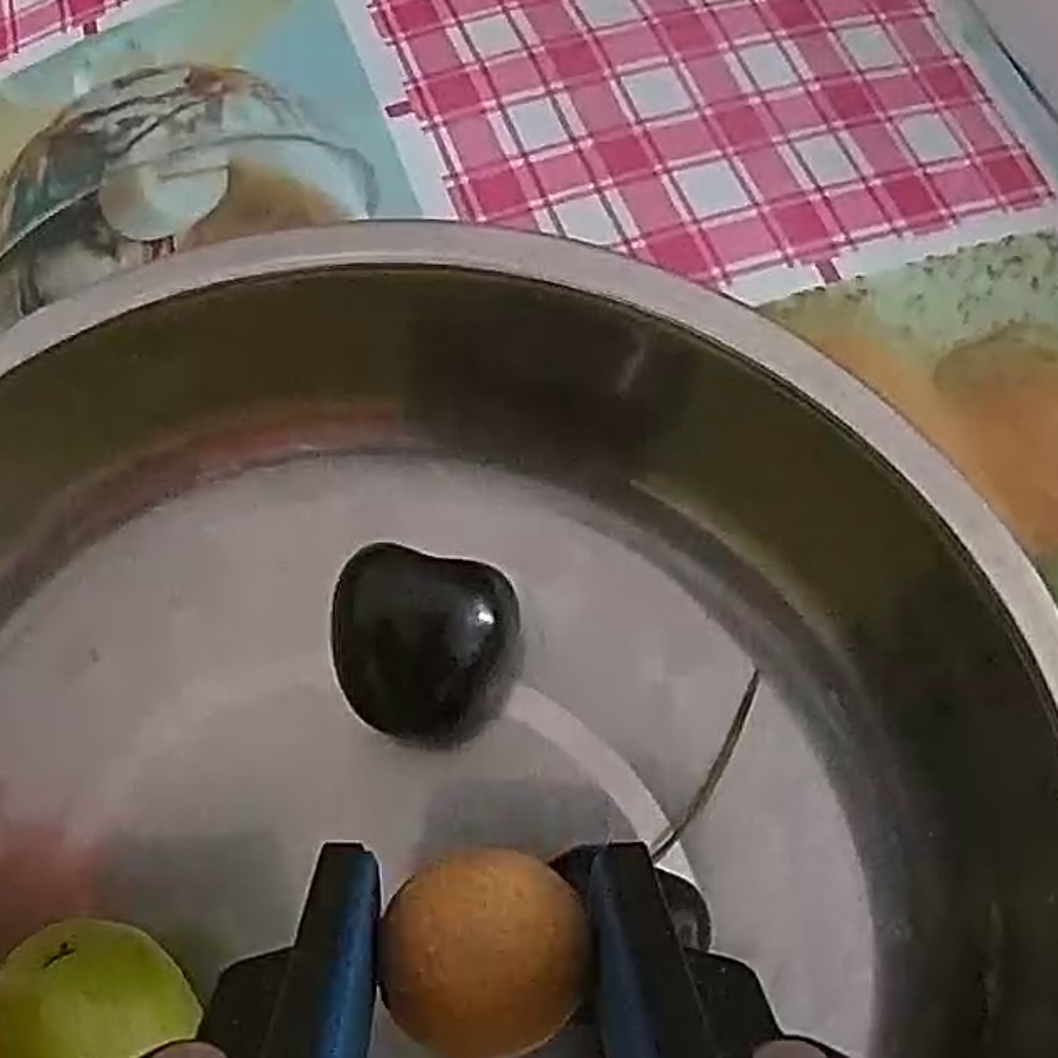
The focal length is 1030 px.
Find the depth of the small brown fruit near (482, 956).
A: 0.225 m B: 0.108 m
B
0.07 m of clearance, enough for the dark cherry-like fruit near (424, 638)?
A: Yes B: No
A
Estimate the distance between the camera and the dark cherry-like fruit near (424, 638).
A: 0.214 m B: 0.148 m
B
